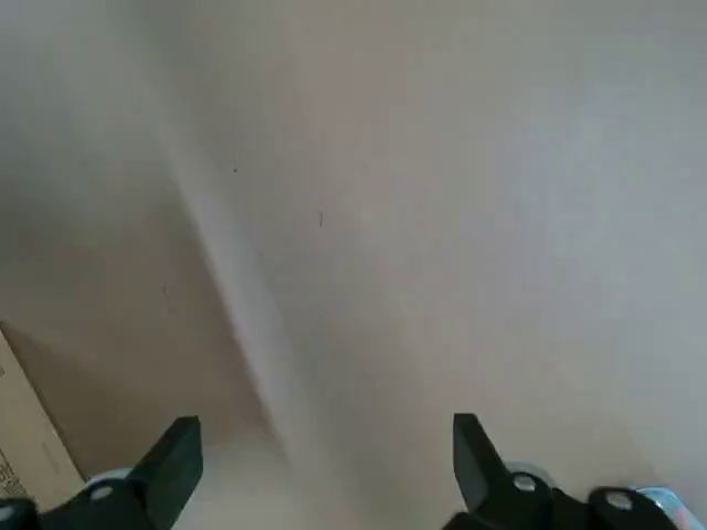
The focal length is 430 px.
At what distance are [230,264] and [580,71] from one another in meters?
0.394

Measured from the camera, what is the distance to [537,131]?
41.2 cm

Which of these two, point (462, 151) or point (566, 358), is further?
point (566, 358)

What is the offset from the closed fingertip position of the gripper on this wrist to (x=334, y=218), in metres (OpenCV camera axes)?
(-0.013, -0.105, 0.286)

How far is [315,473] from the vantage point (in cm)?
54.1

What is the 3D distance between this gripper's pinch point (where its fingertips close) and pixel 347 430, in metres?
0.392

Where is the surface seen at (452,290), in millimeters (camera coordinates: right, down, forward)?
(105, 26, 462)

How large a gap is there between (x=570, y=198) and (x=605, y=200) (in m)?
0.036

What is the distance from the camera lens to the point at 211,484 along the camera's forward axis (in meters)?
0.552

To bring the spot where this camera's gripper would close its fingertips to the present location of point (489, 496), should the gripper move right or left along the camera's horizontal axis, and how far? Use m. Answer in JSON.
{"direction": "right", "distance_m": 0.039}

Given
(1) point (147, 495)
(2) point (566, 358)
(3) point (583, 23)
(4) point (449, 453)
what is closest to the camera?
(1) point (147, 495)

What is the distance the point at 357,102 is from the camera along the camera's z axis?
40.8 centimetres

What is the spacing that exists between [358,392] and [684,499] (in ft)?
1.448

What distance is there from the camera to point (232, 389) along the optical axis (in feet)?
1.664

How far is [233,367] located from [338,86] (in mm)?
328

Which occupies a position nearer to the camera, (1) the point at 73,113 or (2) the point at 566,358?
(1) the point at 73,113

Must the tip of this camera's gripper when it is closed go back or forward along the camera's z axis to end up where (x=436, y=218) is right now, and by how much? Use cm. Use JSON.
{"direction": "forward", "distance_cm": 28.4}

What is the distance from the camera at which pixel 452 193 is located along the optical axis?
43.2cm

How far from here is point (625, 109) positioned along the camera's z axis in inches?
15.92

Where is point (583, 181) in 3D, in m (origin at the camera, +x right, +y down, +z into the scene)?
(0.229, -0.085, 0.425)

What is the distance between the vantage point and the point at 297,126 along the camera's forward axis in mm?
416

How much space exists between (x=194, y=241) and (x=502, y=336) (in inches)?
13.83

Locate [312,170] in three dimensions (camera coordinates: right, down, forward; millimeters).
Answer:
(-43, -96, 428)

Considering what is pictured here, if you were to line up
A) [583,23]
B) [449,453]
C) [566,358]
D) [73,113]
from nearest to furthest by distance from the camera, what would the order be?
[583,23] → [73,113] → [566,358] → [449,453]

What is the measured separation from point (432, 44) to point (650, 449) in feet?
1.751

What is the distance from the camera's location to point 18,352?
50.1 cm

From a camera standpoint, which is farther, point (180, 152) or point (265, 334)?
point (265, 334)
